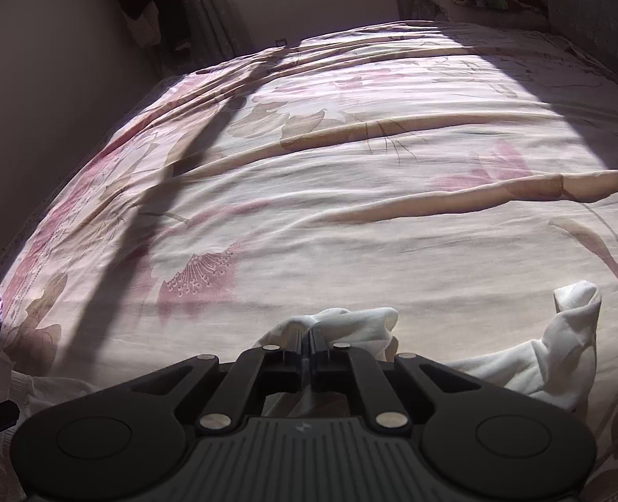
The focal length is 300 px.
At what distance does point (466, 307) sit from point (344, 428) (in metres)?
0.16

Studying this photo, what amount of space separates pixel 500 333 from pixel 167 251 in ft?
1.01

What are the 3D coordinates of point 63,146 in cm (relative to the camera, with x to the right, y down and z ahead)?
(-134.8, -59.6, 116.2)

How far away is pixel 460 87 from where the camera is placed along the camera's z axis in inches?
16.10

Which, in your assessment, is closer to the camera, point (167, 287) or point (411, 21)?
point (167, 287)

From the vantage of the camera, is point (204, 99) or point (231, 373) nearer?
point (231, 373)

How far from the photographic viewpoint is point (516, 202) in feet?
0.72

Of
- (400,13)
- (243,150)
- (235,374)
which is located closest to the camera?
(235,374)

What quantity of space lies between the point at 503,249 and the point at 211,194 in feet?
1.01

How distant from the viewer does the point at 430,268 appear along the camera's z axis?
0.20m

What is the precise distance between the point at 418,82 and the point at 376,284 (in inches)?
17.23

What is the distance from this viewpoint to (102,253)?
1.097 feet

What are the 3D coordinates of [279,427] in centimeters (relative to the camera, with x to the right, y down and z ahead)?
(-0.6, 3.6, 5.3)

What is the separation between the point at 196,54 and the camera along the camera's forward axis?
5.695 feet

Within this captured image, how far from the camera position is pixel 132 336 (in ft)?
0.75

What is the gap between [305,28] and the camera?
1.69m

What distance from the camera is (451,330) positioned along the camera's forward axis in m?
0.17

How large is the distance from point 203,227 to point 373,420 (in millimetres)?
284

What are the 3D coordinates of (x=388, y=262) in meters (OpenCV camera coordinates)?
(0.058, 0.008, 0.217)

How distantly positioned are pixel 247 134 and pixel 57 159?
148.2 centimetres

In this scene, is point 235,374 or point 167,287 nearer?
point 235,374

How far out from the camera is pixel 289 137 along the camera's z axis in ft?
1.28

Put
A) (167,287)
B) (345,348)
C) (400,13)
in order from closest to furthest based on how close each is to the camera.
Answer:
(345,348) → (167,287) → (400,13)
